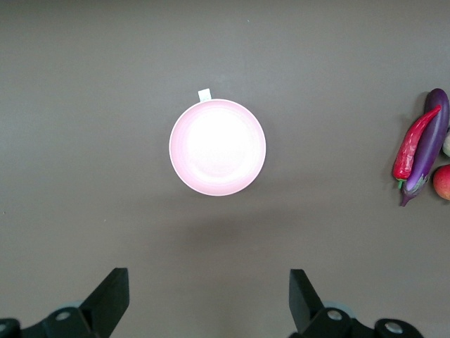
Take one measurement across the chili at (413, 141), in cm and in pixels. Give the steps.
True size ~ 14.1 cm
Edge pixels: (396, 178), (427, 113)
Size in the image = sqrt((427 - 396)**2 + (178 - 113)**2) = 72 px
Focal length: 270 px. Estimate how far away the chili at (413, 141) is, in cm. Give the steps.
Depth = focal length * true size / size in the image = 270 * 14.1 / 72 = 52.9 cm
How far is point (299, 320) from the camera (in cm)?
12.9
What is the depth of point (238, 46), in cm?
55.3
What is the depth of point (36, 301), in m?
0.634
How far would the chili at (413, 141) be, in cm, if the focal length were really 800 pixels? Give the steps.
Depth = focal length * true size / size in the image = 800 * 14.1 / 72 = 156.7 cm
